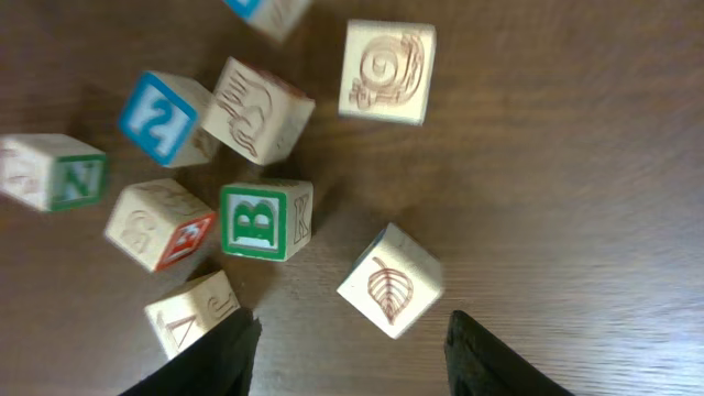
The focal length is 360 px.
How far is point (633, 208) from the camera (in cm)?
14.1
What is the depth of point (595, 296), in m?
0.150
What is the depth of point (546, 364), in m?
0.160
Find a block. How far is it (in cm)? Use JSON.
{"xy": [392, 287], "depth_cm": 13.7}
